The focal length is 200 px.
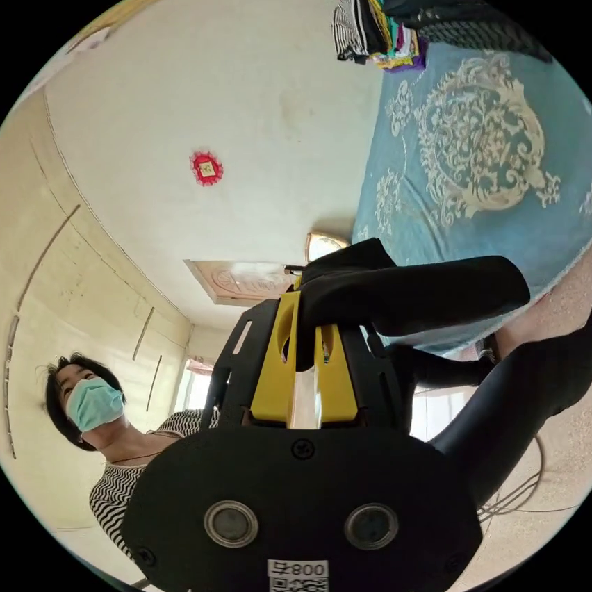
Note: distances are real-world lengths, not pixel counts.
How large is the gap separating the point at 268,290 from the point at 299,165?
1698 millimetres

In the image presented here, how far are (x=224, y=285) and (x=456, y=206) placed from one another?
8.581ft

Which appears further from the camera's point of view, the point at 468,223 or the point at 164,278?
the point at 164,278

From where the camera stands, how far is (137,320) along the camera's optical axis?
7.813ft

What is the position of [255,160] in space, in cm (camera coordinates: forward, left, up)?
(108.5, 27.2, 87.7)

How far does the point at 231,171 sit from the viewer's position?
116.3 cm

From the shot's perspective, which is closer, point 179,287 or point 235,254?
point 235,254

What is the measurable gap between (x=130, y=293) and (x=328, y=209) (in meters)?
2.79

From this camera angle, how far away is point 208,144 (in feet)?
3.25

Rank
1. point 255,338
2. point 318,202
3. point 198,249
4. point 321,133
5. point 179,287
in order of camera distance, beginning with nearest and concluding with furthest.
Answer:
point 255,338 → point 321,133 → point 318,202 → point 198,249 → point 179,287

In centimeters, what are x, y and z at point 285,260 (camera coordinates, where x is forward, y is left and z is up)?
(185.9, 9.8, 33.7)

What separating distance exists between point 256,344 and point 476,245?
0.41m

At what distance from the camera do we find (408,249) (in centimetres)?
54.1

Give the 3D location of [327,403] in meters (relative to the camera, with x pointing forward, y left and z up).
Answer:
(0.062, -0.011, -0.037)

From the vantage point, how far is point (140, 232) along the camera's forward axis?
1710 millimetres

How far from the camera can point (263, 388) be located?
6.7 centimetres

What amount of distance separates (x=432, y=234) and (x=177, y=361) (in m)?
4.22

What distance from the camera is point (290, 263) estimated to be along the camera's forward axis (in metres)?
1.88

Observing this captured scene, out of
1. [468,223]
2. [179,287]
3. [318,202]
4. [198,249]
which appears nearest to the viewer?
[468,223]

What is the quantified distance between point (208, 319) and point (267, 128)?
3.28m

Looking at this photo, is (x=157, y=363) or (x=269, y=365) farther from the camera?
(x=157, y=363)

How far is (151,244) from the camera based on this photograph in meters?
1.86

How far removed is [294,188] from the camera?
123.0 cm
